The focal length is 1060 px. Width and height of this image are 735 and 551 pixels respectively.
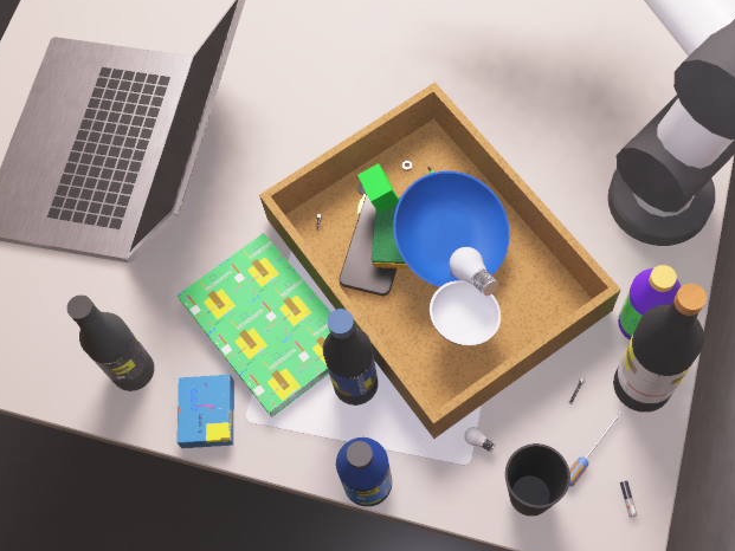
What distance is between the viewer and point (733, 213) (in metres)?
2.27

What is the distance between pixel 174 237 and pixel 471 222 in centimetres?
42.5

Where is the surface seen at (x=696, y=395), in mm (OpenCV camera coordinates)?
(681, 249, 2187)

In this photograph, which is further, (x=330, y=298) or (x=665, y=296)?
(x=330, y=298)

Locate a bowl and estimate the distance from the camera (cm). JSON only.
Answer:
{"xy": [464, 313], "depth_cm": 139.5}

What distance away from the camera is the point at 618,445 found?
135.5 cm

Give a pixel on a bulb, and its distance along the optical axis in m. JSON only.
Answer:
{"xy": [478, 439], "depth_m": 1.347}

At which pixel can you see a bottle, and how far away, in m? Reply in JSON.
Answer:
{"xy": [646, 296], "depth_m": 1.302}

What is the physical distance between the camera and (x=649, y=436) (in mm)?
1356

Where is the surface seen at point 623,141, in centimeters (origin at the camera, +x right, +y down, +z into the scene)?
(37.1, -19.5, 153.2)

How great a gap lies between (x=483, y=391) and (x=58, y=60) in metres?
0.85

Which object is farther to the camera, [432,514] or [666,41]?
[666,41]

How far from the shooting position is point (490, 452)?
1.35 meters

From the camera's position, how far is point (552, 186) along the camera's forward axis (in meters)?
1.51

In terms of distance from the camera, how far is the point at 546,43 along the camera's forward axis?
1609mm

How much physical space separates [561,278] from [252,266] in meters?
0.42

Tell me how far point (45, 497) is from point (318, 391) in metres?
1.17

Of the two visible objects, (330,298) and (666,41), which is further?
(666,41)

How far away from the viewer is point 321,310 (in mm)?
1430

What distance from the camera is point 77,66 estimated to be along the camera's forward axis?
5.361 feet
